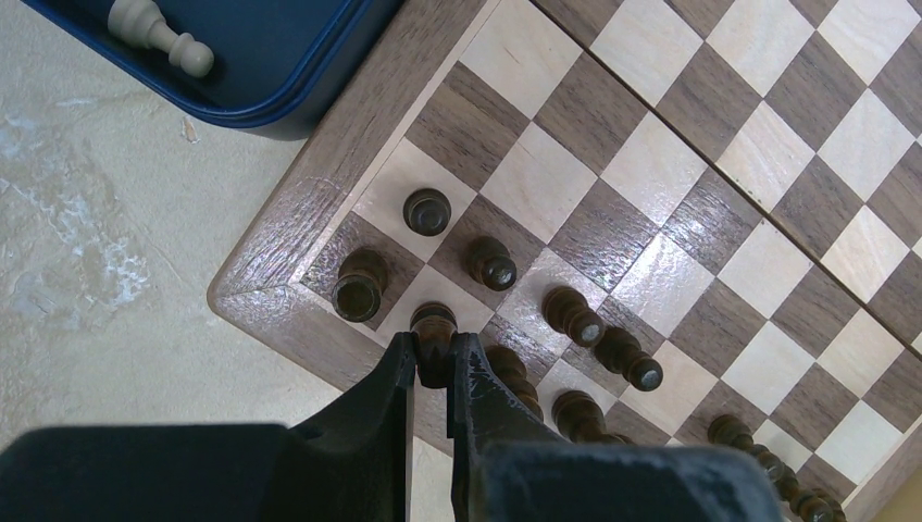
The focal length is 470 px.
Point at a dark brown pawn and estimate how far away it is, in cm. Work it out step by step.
Position in the image: (360, 287)
Opposite edges: (338, 278), (382, 293)
Apparent size = sqrt((382 - 338)**2 + (293 - 278)**2) = 46 px
True size ~ 1.2 cm
Depth = focal length * true size / apparent size = 470 * 1.2 / 46 = 12.3 cm
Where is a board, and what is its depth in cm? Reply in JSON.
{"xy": [571, 173], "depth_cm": 16.0}
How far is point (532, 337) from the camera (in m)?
0.170
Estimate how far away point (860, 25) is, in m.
0.164
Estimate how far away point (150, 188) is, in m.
0.166
